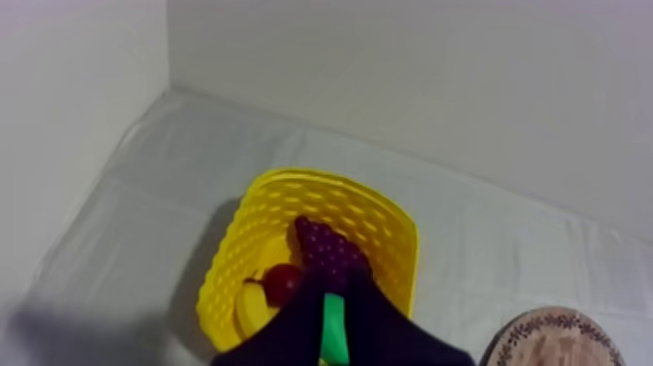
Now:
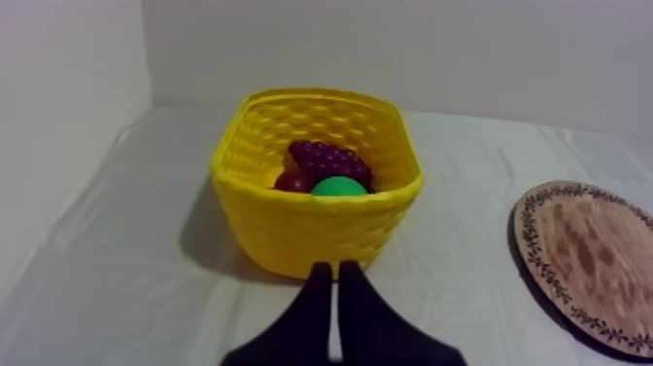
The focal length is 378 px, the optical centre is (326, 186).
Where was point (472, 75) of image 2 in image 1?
[518, 145]
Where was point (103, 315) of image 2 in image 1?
out of view
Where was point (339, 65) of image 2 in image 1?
[378, 99]
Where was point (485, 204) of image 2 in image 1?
[473, 323]
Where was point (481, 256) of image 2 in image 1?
out of view
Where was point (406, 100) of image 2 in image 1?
[440, 151]
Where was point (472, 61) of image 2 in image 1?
[524, 132]
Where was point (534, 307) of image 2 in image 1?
out of view
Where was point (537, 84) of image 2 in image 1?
[582, 170]
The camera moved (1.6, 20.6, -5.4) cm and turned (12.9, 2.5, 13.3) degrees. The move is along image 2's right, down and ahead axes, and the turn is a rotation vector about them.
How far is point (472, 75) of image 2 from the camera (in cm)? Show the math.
In image 1: (518, 145)
Lens distortion: too large to triangulate
Depth ≈ 66.8 cm
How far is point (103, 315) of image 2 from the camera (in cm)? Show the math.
In image 1: out of view, so can't triangulate
Depth ≈ 30.7 cm
